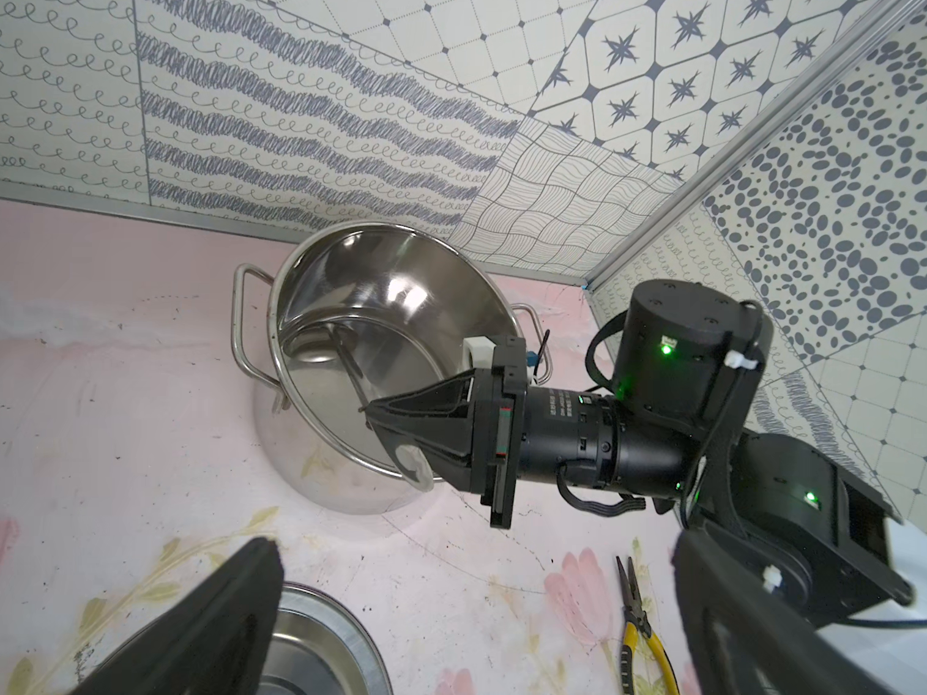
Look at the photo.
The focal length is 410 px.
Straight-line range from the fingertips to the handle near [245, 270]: thirty-two centimetres.
